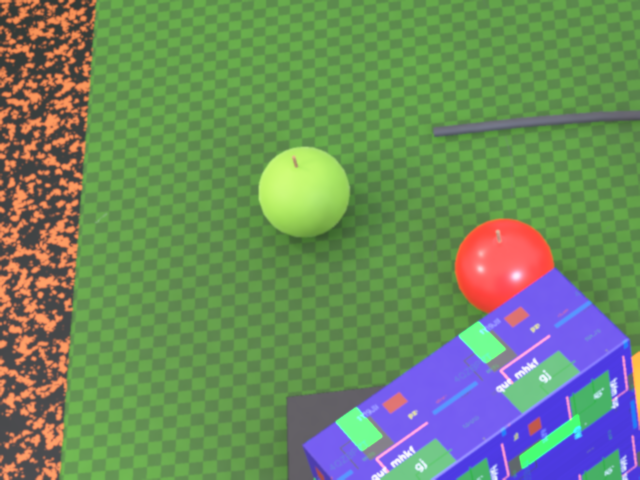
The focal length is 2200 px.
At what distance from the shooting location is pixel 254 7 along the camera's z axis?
160.1 cm

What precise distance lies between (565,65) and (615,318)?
21.4 cm

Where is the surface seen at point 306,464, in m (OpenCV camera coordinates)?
(-0.008, 0.136, 1.335)

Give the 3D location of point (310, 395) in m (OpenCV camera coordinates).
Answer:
(-0.006, 0.096, 1.364)

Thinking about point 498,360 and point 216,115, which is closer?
point 498,360

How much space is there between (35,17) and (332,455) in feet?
5.416

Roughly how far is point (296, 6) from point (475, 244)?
0.302 meters

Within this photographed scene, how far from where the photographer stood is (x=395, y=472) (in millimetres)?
1091

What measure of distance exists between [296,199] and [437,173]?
0.362ft

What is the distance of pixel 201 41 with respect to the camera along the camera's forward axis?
1590 millimetres

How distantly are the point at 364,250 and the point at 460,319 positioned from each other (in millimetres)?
88

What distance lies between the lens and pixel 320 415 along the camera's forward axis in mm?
1354

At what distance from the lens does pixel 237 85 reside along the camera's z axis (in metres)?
1.559

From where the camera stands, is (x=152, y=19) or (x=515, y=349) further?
(x=152, y=19)

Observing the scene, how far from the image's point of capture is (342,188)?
1440 millimetres

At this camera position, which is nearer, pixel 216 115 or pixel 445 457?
pixel 445 457

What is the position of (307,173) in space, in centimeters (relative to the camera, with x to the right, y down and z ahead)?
(-0.8, -4.3, 143.0)

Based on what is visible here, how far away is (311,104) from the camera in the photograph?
5.040 feet

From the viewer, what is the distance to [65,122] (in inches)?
100.86

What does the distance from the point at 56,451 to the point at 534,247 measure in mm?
1033

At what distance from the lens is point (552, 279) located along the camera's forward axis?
3.751 feet
